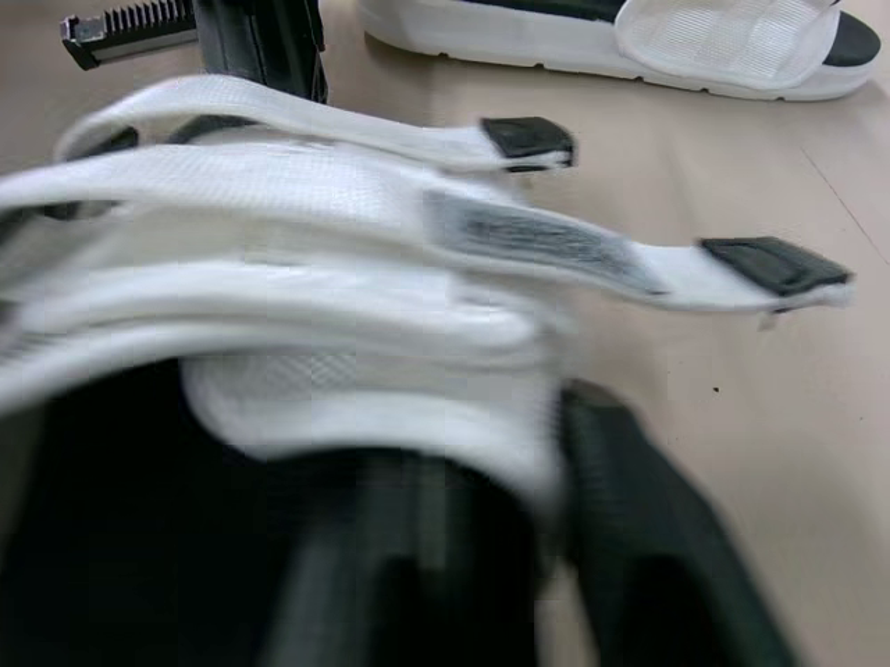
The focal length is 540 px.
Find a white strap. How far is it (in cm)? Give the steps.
Pixel: (761, 45)
Endpoints: (619, 45), (832, 45)
Size in the image = 832 − 619 = 213 px
Actual size ≈ 9.8 cm
Depth = focal length × actual size ÷ size in the image = 540 × 9.8 ÷ 213 = 24.8 cm
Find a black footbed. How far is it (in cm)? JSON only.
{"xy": [857, 42], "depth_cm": 26.3}
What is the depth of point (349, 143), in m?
0.094
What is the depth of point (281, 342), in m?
0.066
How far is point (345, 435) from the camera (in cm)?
6.2
